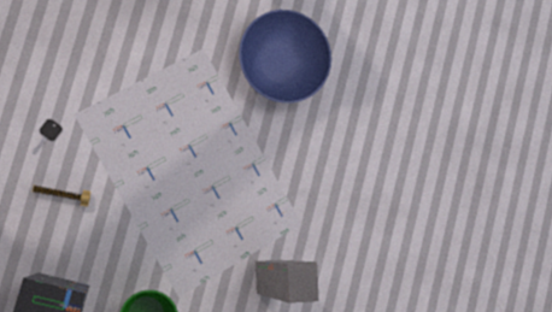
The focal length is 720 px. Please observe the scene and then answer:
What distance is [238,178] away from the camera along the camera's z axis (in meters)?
1.057

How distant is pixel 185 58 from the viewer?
1062 mm

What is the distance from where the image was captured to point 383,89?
1.127m

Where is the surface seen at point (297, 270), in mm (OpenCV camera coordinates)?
(25, 137, 862)

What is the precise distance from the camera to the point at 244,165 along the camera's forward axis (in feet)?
3.483

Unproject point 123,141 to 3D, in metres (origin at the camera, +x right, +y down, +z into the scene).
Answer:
(-0.217, -0.020, 1.027)

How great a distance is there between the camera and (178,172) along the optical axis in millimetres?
1039

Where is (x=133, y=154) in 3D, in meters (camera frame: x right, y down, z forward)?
(-0.203, -0.002, 1.027)

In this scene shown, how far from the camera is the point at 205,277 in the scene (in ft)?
3.373

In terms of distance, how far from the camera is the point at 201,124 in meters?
1.055

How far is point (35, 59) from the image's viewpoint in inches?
39.93

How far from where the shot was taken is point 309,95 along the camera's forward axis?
1045 millimetres
